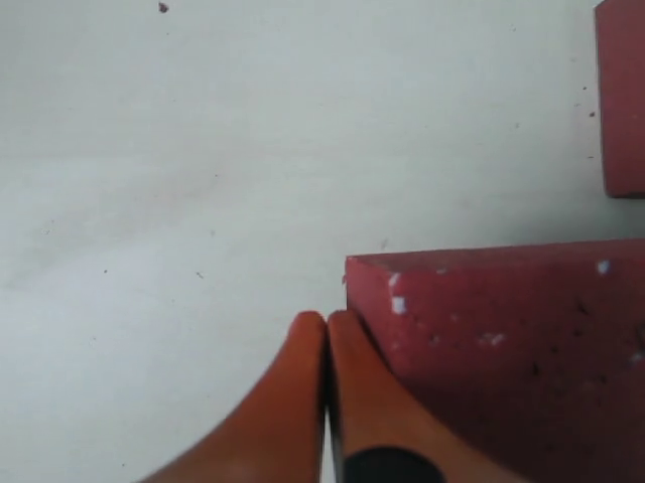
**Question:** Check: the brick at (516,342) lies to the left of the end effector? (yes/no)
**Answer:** no

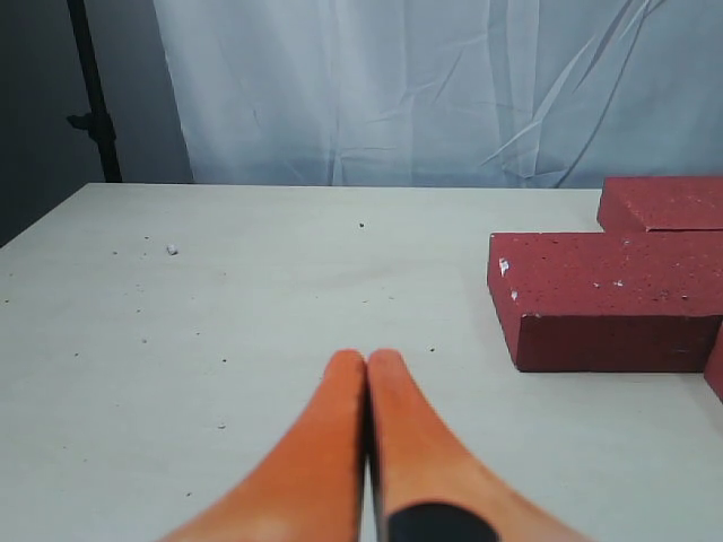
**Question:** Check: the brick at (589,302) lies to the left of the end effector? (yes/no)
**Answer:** no

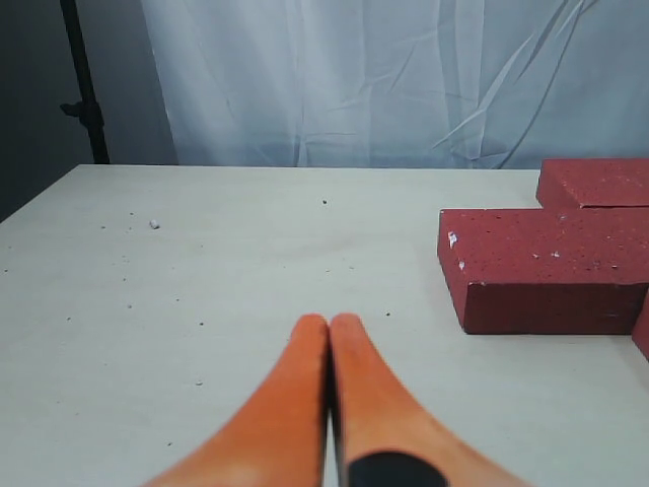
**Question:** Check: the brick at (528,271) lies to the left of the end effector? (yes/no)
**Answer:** no

